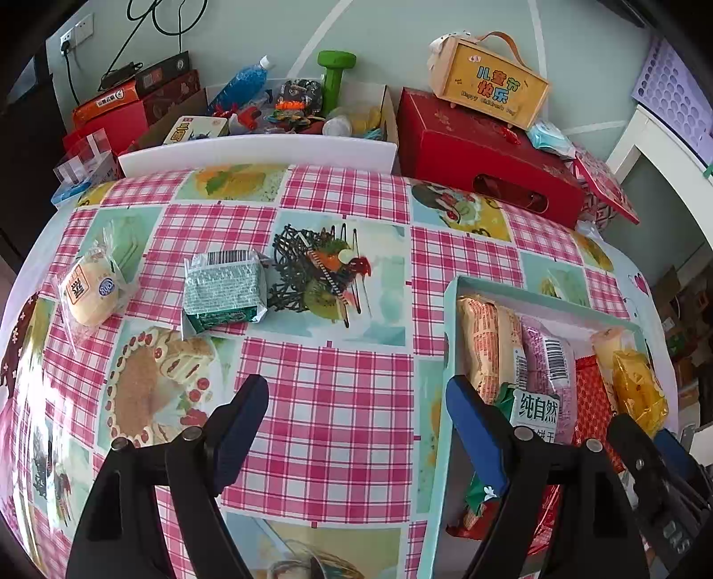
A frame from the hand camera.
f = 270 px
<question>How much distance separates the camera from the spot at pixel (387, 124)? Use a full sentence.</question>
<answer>Relative to the camera, the spot at pixel (387, 124) sits at a depth of 0.388 metres.</answer>
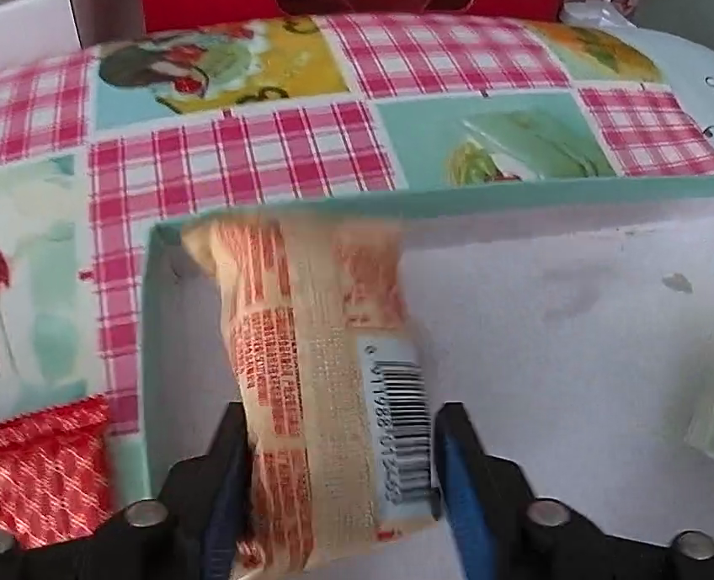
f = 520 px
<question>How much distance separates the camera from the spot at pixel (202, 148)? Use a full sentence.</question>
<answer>Relative to the camera, the spot at pixel (202, 148) sits at a depth of 0.205 metres.</answer>
